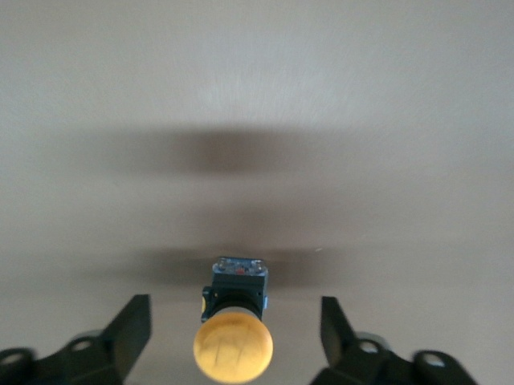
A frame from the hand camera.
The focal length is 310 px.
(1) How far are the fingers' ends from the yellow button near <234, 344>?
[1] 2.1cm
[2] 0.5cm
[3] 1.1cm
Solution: [1]
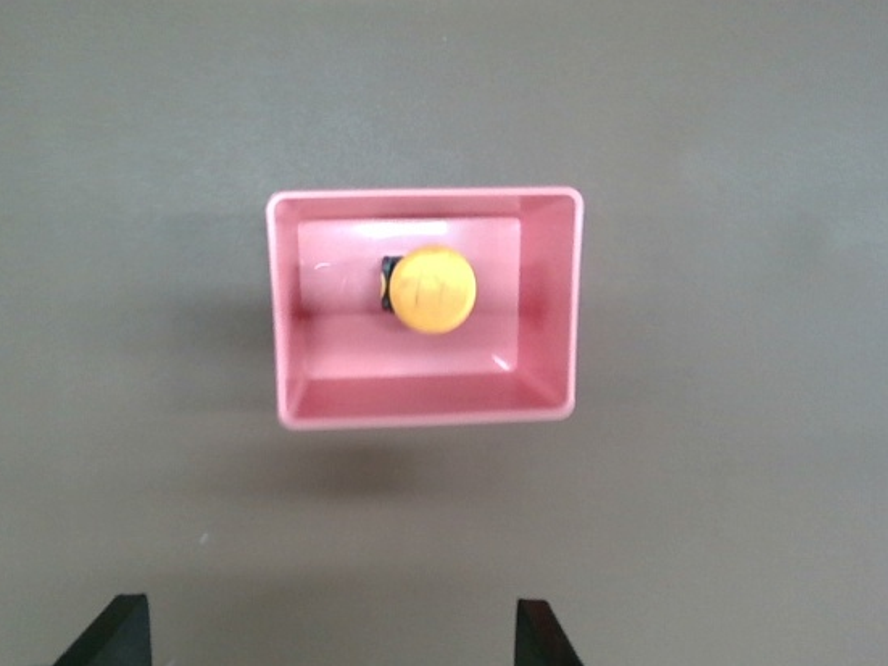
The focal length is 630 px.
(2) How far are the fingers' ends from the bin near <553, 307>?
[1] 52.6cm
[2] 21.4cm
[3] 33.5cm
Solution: [2]
